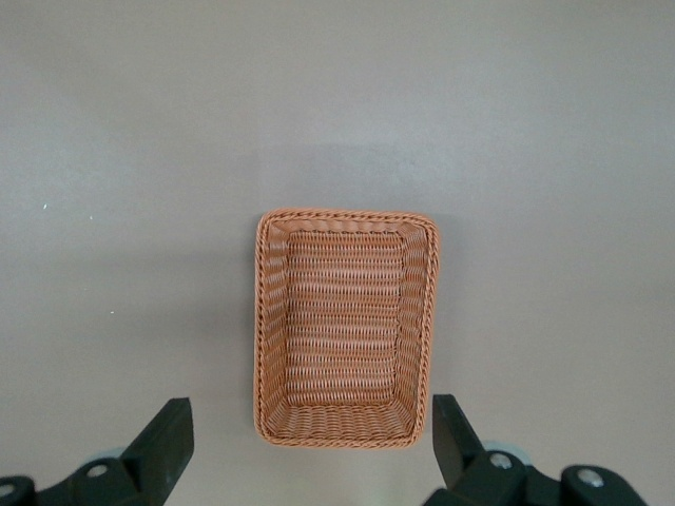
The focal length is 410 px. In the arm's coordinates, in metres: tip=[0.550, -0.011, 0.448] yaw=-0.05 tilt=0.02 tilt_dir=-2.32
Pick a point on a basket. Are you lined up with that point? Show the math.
Basket: at (345, 278)
Spot straight below the gripper: (333, 257)
Offset right in the image ≈ 0.017 m
Offset up in the image ≈ -0.032 m
Image right, in the arm's axes = (cos(yaw), sin(yaw)) = (cos(-0.05), sin(-0.05)) = (0.999, -0.050)
Image up, in the arm's axes = (-sin(yaw), cos(yaw)) = (0.050, 0.999)
Move = offset right · image right + offset up · image up = 0.017 · (0.999, -0.050) + (-0.032) · (0.050, 0.999) = (0.015, -0.033) m
Goal = tip + move = (0.550, -0.011) + (0.015, -0.033) = (0.565, -0.044) m
Distance to move = √(0.015² + (-0.033)²) = 0.036 m
Lined up (within 0.02 m)? 0.036 ≥ 0.02, so no
